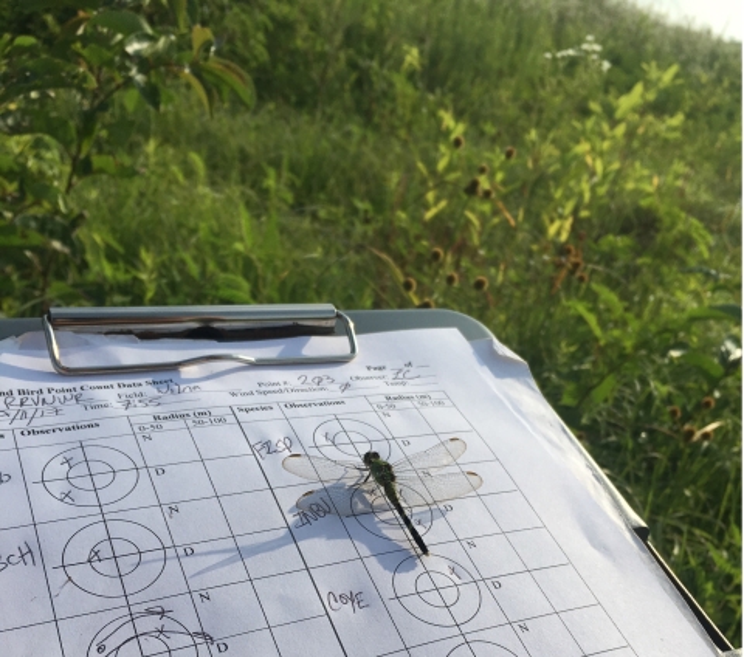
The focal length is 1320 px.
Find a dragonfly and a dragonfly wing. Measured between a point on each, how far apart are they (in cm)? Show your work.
Dragonfly: at (385, 482), depth ≈ 47.6 cm
Dragonfly wing: at (436, 487), depth ≈ 47.8 cm
Difference across the image ≈ 1.9 cm
Depth difference = 47.8 - 47.6 = 0.2 cm
Straight-line distance = sqrt(difference across the image^2 + depth difference^2) = sqrt(1.9^2 + 0.2^2) = 1.9 cm
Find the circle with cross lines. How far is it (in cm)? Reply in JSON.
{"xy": [113, 558], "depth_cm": 41.9}
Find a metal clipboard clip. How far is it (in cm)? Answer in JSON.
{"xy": [200, 329], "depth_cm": 53.4}
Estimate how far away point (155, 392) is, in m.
0.491
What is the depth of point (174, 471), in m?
0.456
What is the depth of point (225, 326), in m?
0.538
